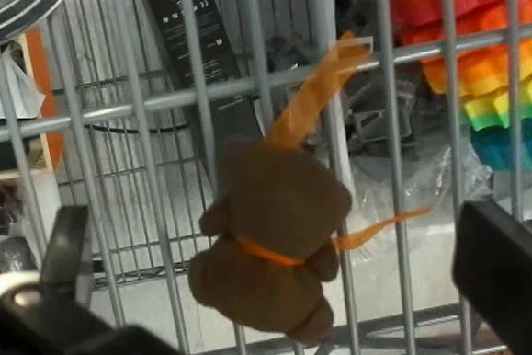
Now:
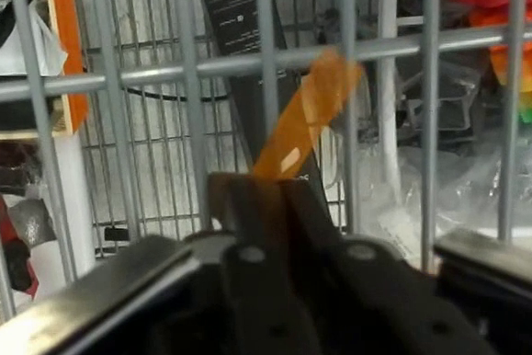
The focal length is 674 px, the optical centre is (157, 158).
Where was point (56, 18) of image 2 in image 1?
[30, 63]
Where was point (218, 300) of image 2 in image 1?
on the gripper
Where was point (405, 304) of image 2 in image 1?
on the gripper
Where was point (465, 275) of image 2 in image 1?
on the gripper
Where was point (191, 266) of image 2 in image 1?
on the gripper
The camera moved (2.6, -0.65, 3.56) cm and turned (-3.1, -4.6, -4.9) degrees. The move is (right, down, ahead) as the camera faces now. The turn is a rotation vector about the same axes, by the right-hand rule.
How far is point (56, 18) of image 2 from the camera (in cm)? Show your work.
In image 1: (30, 63)
Lens distortion: small
Corrected for the turn = (30, 63) rotated by (3.1, 4.6, 4.9) degrees = (94, 19)
Parallax in x = 94 − 56 = 38 px
Pixels from centre = 94 − 157 = -63 px
Depth = (focal length × move right − pixels from centre × move ahead) ÷ parallax = (674 × 2.6 − (-63) × 3.56) ÷ 38 = (1752.4 − (-224.28)) ÷ 38 = 1976.68 ÷ 38 = 52.0 cm
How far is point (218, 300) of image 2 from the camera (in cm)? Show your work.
In image 1: it moves with the camera, so can't triangulate
Depth ≈ 11.9 cm
